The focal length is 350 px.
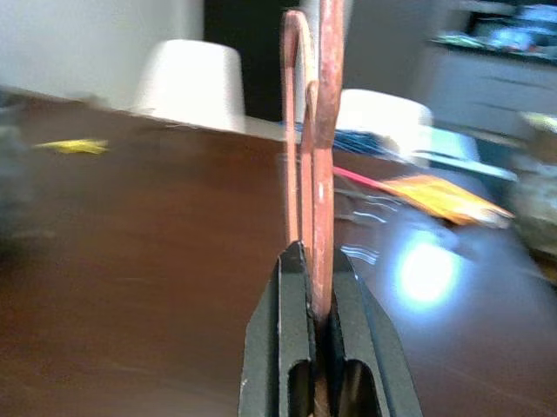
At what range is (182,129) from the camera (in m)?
0.728

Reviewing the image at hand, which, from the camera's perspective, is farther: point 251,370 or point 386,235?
point 386,235

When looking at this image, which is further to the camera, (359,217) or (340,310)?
(359,217)

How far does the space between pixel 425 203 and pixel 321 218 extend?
0.514 m

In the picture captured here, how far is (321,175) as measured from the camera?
7.7 centimetres

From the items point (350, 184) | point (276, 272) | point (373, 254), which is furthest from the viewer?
point (350, 184)

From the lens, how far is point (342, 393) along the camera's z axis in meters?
0.070

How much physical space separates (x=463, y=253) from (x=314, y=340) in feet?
1.410

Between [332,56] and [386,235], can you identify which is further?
[386,235]

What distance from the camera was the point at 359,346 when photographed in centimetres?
6.9

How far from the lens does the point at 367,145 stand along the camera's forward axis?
86.8cm

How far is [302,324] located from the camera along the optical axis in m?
0.072

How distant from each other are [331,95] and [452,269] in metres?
0.406

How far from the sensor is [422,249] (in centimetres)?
44.3

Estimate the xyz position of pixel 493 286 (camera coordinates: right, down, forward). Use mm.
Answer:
(240, 90, 396)

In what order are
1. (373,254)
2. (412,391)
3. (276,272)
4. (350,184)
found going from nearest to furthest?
(412,391), (276,272), (373,254), (350,184)

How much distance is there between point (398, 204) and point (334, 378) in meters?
0.491

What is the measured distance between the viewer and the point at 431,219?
505 millimetres

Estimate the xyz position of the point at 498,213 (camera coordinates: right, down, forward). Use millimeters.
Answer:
(336, 11, 543)

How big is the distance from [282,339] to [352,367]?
1.4 cm

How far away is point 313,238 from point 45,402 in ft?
0.876

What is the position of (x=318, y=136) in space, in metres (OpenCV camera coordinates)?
(0.008, -0.015, 0.076)

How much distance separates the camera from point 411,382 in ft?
0.217
